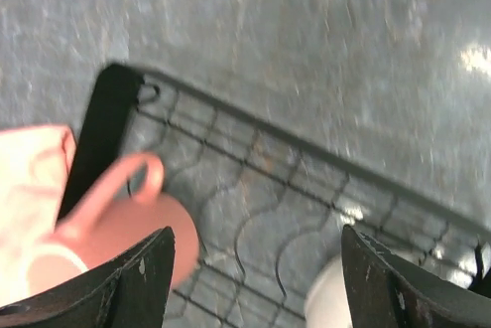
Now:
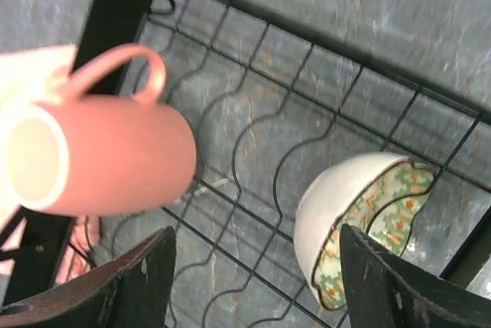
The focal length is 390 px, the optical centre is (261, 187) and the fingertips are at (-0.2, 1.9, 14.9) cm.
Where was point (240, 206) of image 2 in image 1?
[246, 286]
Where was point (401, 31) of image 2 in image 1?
[381, 126]
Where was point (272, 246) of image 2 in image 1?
[278, 319]
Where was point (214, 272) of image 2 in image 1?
out of view
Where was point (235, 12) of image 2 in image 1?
[226, 115]
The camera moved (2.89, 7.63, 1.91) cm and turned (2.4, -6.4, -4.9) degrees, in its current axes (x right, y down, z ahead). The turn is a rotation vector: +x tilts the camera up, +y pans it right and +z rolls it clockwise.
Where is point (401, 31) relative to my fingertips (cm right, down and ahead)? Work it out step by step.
Same point in image 1: (381, 126)
Lens distortion: small
Without the rotation = (381, 126) rotated by (-2.4, 6.4, 4.9) degrees = (434, 153)
Shift in y = 153 - 31 = 122 px
Pixels from centre = 153 - 187 = -34 px
Depth = (focal length * move down - pixels from centre * move ahead) / shift = (390 * 7.63 - (-34) * 1.91) / 122 = (2975.7 - (-64.94)) / 122 = 3040.64 / 122 = 24.9 cm
Right of the camera ≈ 9.0 cm
Down from the camera ≈ -10.1 cm
Offset = (right, down, depth) - fingertips = (9.0, -10.1, 24.9) - (-0.2, 1.9, 14.9) = (9.2, -12.0, 10.0) cm
Would closing now pinch that exact spot? no
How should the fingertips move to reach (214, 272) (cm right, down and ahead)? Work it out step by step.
Same point in image 1: out of view, so can't triangulate
Depth ≈ 32.4 cm
Right of the camera = (x - centre x) * depth / focal length = (214 - 261) * 32.4 / 390 = -3.9 cm
Down from the camera = (y - centre y) * depth / focal length = (272 - 187) * 32.4 / 390 = 7.1 cm
Offset = (right, down, depth) - fingertips = (-3.9, 7.1, 32.4) - (-0.2, 1.9, 14.9) = (-3.7, 5.2, 17.5) cm
Would closing now pinch that exact spot? no
